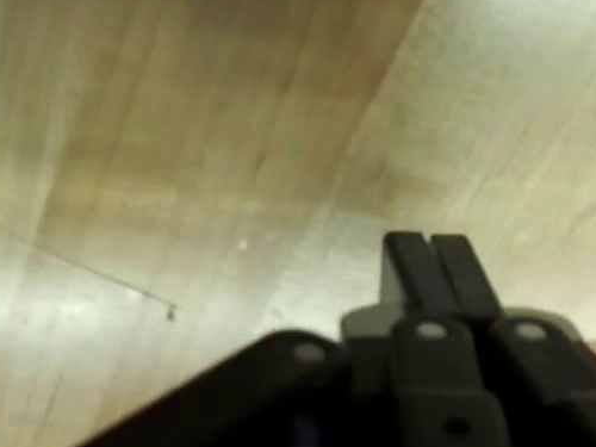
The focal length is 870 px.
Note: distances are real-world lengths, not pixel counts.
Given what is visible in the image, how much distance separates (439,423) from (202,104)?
85mm

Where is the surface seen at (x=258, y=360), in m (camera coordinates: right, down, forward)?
(-0.005, 0.019, 0.119)

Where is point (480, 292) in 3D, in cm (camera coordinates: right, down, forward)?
(3.0, 1.1, 14.4)

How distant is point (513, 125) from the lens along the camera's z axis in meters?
0.17

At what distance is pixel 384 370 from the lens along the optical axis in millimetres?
126

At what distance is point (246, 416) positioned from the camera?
0.11 metres

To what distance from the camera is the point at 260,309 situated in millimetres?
192

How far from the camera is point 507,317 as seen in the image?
0.439 ft

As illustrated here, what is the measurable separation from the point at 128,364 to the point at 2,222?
0.04 meters

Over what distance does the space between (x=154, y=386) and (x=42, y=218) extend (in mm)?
51

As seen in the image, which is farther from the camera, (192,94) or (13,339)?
(13,339)

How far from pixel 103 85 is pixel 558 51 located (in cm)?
8.6

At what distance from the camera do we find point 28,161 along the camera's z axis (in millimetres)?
164

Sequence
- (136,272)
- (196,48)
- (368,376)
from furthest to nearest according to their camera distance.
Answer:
(136,272), (196,48), (368,376)

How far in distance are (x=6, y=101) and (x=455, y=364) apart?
0.09m

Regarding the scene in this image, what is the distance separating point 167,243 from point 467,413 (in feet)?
0.30

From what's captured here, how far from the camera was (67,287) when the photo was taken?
0.596 feet

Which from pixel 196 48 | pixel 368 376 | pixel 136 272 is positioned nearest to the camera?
pixel 368 376

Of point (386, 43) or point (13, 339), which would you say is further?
point (13, 339)

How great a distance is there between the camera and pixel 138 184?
0.559ft

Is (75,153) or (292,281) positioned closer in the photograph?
(75,153)

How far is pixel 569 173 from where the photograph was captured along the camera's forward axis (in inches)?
7.22

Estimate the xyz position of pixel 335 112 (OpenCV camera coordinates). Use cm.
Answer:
(0.7, -2.1, 16.8)
